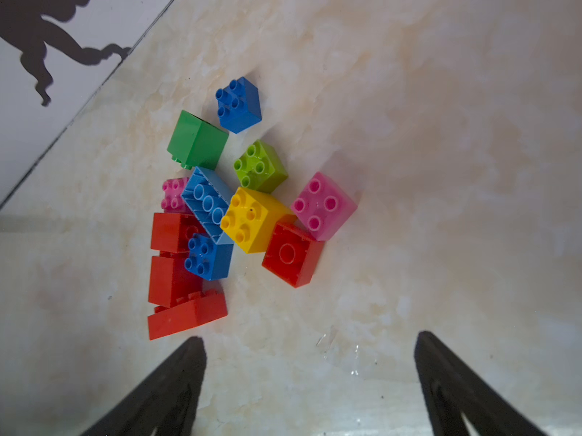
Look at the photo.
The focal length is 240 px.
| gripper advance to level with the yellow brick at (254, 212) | 8.3 centimetres. |
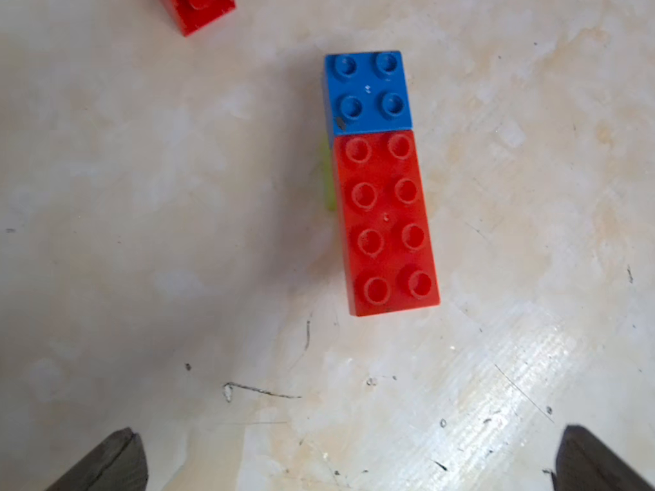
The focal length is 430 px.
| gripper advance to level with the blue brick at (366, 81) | 11.3 centimetres. |
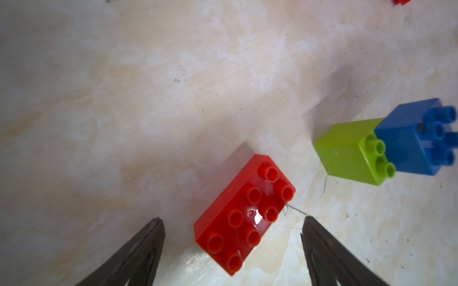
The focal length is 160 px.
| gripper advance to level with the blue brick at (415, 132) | 1.6 centimetres. |
